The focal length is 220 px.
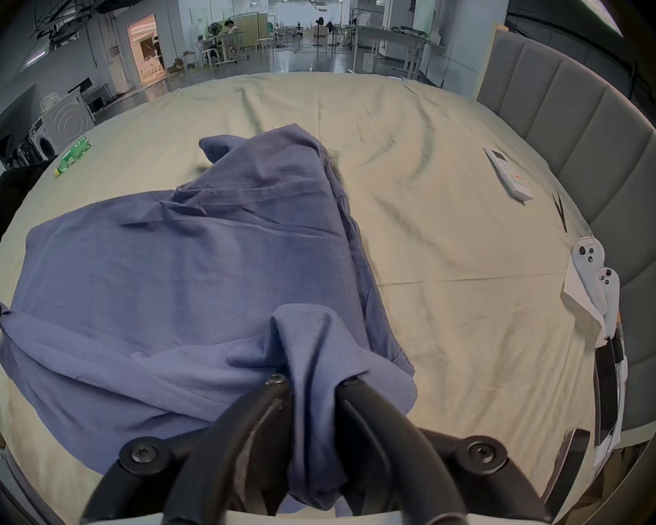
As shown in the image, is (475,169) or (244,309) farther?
(475,169)

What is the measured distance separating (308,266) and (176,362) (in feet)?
0.395

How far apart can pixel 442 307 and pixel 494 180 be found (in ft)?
0.856

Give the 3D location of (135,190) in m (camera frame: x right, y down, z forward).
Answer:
(-0.267, -0.104, 0.220)

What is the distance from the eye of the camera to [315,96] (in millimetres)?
389

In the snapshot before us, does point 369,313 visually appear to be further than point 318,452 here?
Yes

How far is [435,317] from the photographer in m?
0.160

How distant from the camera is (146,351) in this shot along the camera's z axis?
124 mm

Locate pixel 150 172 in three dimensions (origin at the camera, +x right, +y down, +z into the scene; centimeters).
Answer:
(-26.1, -13.8, 24.1)

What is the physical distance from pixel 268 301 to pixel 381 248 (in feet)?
0.342

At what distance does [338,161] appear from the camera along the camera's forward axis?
9.88 inches

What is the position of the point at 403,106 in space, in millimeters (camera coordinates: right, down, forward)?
(168, -341, 392)

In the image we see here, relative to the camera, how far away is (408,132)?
0.315 metres

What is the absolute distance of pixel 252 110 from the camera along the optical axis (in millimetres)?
341

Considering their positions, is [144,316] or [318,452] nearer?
[318,452]

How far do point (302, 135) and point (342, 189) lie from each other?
0.229 feet

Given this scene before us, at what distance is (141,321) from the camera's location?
13.7cm

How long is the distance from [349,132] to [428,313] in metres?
0.272

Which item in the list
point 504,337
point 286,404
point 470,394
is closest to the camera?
point 286,404

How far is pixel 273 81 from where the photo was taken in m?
0.472

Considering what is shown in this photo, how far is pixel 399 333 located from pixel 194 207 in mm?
207

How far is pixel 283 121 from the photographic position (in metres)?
0.308

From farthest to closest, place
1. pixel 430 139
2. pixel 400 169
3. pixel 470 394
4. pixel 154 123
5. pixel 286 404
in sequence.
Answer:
pixel 154 123 > pixel 430 139 > pixel 400 169 > pixel 470 394 > pixel 286 404
